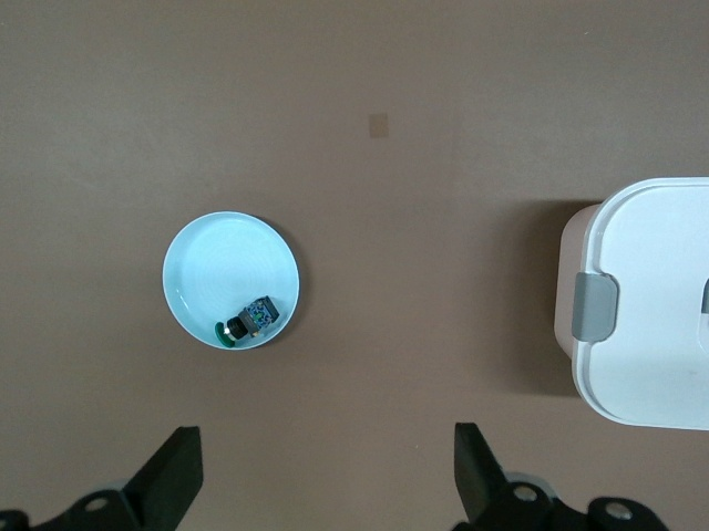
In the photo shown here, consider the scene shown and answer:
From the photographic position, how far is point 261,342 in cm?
56.1

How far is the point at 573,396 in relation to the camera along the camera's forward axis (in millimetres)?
560

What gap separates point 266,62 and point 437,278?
13.68 inches

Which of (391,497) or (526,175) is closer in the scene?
(526,175)

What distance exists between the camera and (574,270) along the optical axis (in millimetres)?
434

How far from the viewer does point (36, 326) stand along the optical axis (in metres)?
0.612

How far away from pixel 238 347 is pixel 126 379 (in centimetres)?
18.9

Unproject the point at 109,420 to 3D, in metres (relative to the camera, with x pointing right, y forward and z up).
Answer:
(-0.365, 0.624, -0.221)

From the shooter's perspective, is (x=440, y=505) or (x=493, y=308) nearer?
(x=493, y=308)

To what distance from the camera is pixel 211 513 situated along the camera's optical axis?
0.632 meters

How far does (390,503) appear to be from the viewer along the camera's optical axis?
605mm

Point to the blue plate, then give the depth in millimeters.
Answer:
(211,276), 576 millimeters

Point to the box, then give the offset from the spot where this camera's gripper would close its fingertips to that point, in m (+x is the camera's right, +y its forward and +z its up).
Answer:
(654, 320), offset (0.282, 0.226, 0.016)

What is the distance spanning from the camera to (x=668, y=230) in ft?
1.240

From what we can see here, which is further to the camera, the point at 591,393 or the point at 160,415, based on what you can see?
the point at 160,415

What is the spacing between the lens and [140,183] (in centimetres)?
57.0

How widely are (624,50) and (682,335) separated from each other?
336 mm

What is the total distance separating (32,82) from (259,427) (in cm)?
55.6

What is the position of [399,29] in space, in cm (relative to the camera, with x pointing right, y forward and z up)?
(5.0, 51.6, 29.2)
